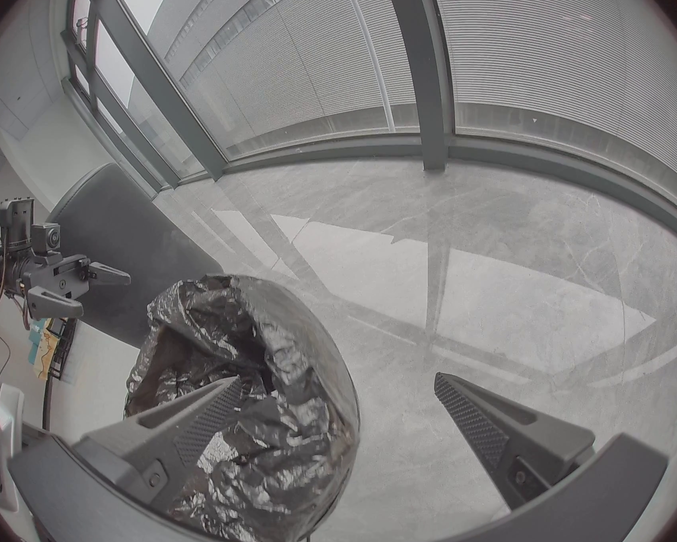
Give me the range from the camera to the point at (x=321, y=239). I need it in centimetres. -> 52.5
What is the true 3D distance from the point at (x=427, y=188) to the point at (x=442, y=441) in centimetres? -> 54.1
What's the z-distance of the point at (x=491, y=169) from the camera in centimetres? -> 46.3
